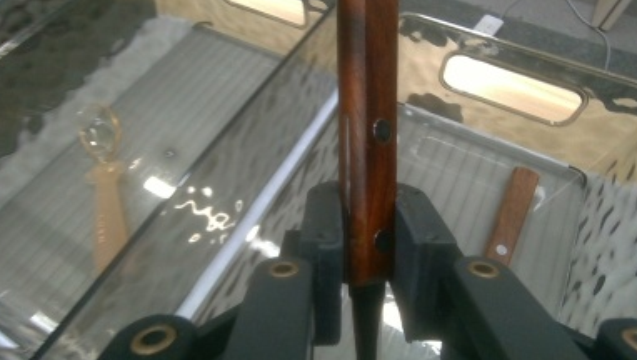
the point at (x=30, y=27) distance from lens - 0.233m
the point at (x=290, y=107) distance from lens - 0.230m
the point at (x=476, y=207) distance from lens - 0.233m
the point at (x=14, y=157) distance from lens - 0.244m
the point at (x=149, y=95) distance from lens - 0.293m
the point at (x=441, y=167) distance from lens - 0.249m
